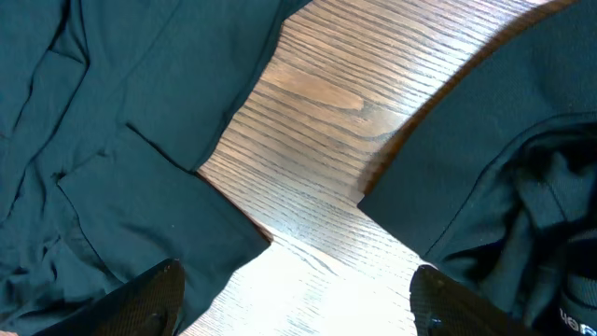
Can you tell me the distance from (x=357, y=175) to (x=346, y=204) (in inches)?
0.96

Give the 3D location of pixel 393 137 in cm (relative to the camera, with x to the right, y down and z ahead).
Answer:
(6.5, -2.2, 21.3)

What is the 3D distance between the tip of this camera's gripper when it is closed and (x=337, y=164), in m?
0.139

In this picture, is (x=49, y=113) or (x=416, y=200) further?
(x=49, y=113)

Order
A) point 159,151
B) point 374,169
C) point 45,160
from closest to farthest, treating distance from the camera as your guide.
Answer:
point 374,169 → point 159,151 → point 45,160

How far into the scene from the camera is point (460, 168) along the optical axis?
191 millimetres

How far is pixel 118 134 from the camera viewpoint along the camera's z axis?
0.252 m

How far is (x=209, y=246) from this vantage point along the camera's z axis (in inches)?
10.37

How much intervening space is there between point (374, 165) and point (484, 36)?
0.106 m

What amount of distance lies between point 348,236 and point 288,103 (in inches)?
4.42

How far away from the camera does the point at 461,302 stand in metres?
0.068

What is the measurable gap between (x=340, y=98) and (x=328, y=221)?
94mm

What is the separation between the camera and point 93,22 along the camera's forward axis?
0.779 feet

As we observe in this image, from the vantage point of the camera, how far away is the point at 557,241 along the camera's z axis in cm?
16.9

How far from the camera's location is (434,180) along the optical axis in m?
0.195

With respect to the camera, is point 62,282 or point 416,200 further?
point 62,282

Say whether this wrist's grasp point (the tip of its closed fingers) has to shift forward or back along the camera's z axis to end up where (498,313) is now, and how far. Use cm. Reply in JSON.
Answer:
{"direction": "back", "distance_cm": 3.2}

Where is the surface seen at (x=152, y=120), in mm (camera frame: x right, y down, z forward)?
(-117, -38, 241)

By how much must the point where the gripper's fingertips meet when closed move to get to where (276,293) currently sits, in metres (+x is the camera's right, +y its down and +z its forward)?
(-0.019, 0.076, 0.170)

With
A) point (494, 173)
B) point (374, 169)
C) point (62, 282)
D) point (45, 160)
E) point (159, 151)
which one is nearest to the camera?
point (494, 173)

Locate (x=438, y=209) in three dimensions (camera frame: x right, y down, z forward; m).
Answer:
(0.090, 0.027, 0.196)

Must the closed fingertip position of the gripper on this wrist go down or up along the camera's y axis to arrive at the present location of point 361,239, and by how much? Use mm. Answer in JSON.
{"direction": "down", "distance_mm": 21}

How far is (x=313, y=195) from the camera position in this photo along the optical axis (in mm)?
236

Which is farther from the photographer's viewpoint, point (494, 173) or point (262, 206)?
point (262, 206)

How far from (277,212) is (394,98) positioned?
4.87 inches

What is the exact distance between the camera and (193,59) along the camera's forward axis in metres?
0.215

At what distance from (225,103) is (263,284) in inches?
6.20
